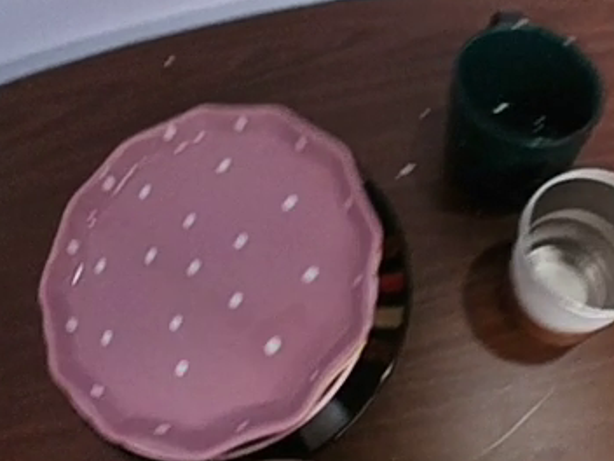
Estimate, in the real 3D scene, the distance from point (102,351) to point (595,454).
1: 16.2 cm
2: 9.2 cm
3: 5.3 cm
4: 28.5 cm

4

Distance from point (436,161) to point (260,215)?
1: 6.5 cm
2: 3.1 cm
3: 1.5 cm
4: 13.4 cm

4

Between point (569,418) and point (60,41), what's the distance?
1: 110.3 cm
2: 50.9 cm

2

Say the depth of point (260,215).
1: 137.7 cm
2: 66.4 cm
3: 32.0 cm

3

